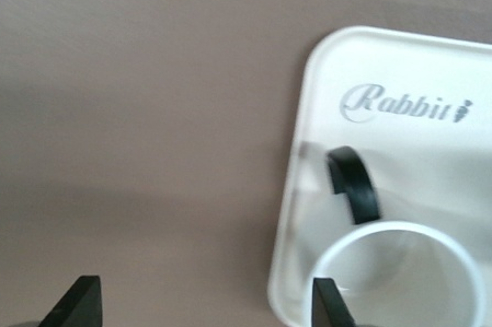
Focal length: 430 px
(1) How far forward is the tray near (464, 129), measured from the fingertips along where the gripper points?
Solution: 0.134 metres
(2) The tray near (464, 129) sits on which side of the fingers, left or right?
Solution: right
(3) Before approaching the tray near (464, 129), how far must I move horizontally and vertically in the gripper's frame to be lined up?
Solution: right: 0.170 metres; up: 0.062 metres
